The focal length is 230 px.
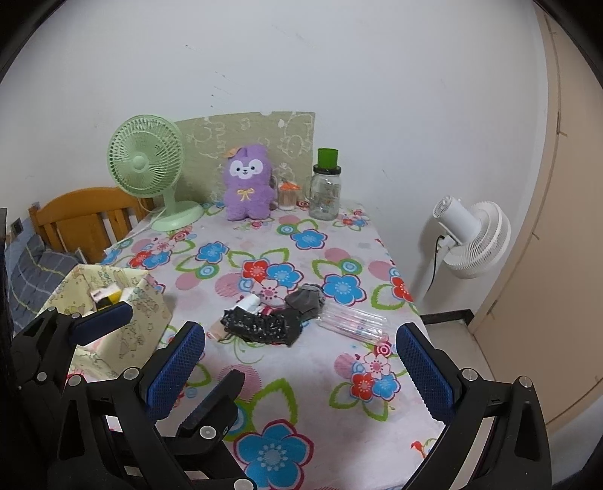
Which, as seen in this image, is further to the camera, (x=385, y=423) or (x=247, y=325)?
(x=247, y=325)

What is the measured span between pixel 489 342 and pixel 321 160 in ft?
4.355

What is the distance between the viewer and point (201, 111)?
551 millimetres

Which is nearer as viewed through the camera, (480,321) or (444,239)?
(444,239)

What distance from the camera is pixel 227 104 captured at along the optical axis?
549 mm

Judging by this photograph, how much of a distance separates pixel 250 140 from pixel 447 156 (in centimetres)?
66.8

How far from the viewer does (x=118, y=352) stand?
19.6 centimetres

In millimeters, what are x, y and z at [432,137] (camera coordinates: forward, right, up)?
(602, 438, 399)

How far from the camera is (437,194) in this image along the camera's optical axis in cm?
72.1

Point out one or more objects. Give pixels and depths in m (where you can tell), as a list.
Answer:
- purple plush toy (248, 182): 0.581 m
- green desk fan (147, 162): 0.420 m
- white floor fan (475, 234): 0.583 m
- clear plastic sleeve (352, 320)
- yellow fabric bin (145, 305): 0.264 m
- crumpled black plastic bag (260, 326): 0.303 m

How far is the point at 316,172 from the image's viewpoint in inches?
22.00

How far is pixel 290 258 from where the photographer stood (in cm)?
48.0

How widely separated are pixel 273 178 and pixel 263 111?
0.219m

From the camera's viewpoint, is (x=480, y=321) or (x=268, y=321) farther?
(x=480, y=321)

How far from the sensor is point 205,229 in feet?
1.882

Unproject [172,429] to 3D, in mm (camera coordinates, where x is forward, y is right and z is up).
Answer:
(191, -152, -205)

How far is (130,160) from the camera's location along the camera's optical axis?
0.405m

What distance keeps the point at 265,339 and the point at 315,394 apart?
101 mm
